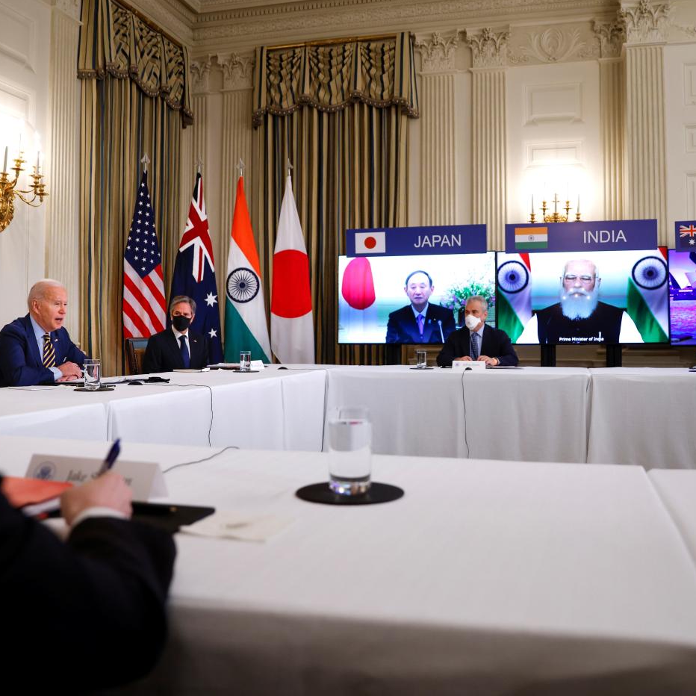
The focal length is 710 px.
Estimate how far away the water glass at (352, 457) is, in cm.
108.6
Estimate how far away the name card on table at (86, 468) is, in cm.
106.8
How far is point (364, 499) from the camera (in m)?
1.091
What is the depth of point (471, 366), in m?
4.602
